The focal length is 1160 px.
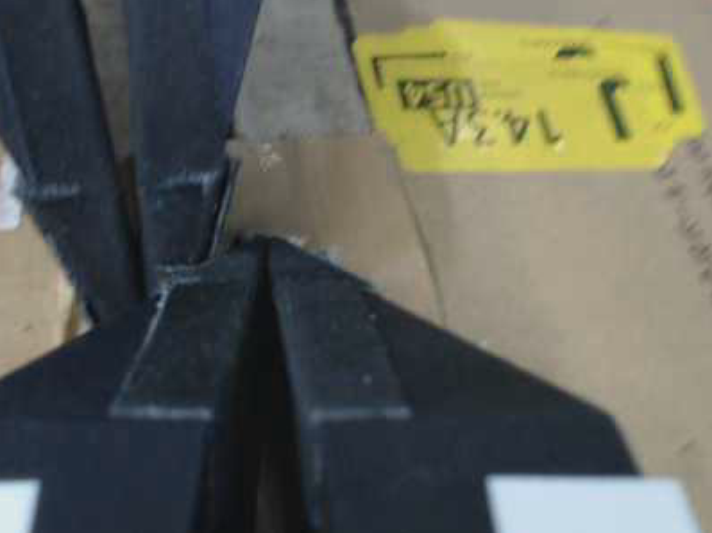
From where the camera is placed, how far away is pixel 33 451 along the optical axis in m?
0.09

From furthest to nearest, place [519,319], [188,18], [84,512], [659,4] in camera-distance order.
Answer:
[659,4] → [519,319] → [188,18] → [84,512]

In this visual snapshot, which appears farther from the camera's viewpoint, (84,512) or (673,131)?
(673,131)

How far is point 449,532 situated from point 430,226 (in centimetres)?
10.8

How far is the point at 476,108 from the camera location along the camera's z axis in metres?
0.20

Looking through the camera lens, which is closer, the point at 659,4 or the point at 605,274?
the point at 605,274

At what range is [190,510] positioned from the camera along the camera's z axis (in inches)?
3.30

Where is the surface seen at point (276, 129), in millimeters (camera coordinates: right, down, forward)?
(-13, -23, 192)

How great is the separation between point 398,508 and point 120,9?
0.14 metres

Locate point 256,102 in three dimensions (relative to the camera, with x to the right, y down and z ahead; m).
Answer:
(-0.017, -0.028, 0.194)

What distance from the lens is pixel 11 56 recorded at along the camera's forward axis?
0.467 ft

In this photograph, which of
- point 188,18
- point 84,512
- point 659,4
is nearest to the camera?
point 84,512

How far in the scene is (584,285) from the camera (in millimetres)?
186

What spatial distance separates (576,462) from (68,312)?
100mm

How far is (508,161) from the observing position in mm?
197

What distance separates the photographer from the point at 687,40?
0.22m

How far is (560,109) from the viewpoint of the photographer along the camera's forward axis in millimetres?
206

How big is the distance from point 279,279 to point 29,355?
0.149ft

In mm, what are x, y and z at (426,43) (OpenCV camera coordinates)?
(13, -40, 208)

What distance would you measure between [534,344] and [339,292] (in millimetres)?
52

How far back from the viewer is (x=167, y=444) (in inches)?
3.70

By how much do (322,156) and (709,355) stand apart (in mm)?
67

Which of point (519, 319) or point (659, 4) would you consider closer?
point (519, 319)
